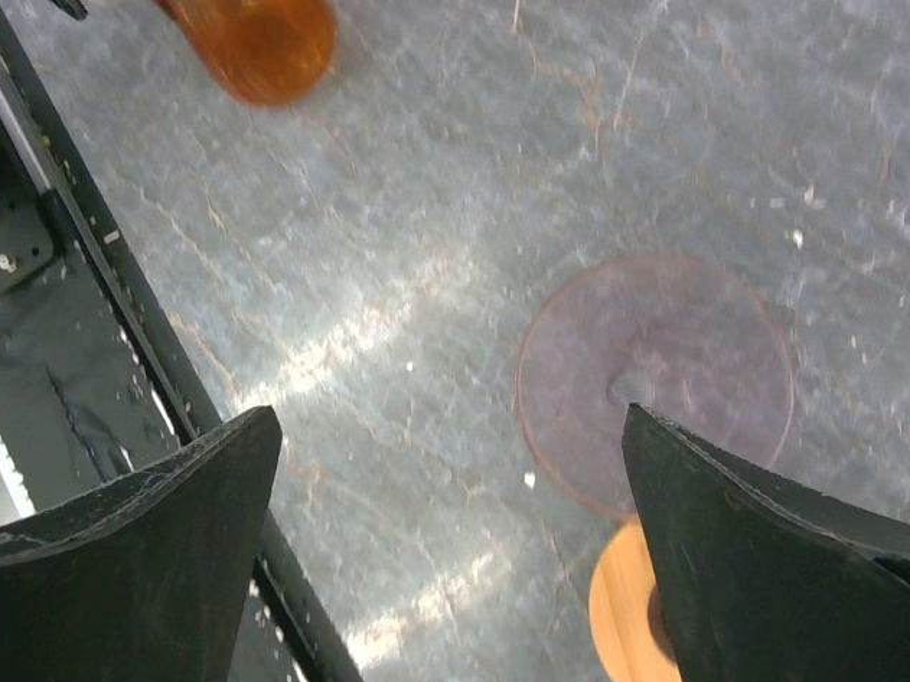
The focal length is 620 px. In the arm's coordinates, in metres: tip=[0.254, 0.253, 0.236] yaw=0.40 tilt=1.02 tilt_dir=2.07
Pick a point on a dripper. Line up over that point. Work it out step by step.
Dripper: pixel (625, 613)
Spot straight below the gripper: (515, 422)
Offset right in the image ≈ 0.057 m
Offset up in the image ≈ -0.100 m
Image right, in the arm's axes = (cos(yaw), sin(yaw)) = (cos(0.40), sin(0.40)) = (0.921, 0.389)
Image up, in the arm's axes = (-sin(yaw), cos(yaw)) = (-0.389, 0.921)
Move = offset right · image right + offset up · image up = 0.057 · (0.921, 0.389) + (-0.100) · (-0.389, 0.921) = (0.091, -0.070) m
Target = tip + move = (0.254, 0.253) + (0.091, -0.070) = (0.345, 0.183) m
Distance to move = √(0.091² + (-0.070)²) = 0.115 m
Already lined up (within 0.02 m)? 0.115 ≥ 0.02, so no
